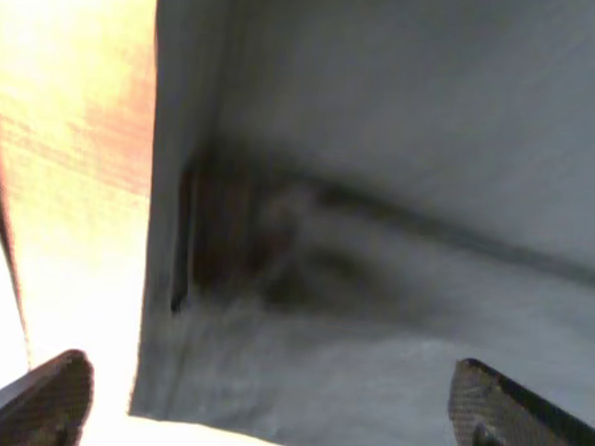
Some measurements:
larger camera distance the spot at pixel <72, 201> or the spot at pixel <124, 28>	The spot at pixel <72, 201>
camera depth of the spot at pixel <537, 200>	14 centimetres
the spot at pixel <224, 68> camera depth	13 centimetres
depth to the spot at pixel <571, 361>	17 centimetres
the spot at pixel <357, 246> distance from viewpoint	16 centimetres
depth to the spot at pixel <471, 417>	9 centimetres
